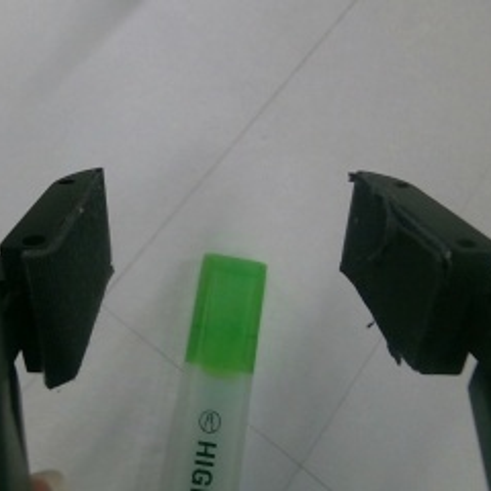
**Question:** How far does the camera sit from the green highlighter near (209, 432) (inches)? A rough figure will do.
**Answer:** Looks like 6 inches.

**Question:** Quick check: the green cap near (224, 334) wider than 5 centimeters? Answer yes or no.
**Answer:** No.

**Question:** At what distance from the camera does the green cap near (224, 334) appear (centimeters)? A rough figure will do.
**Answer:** Approximately 15 centimeters.

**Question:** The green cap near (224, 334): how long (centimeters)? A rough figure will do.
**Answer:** My estimate is 4 centimeters.

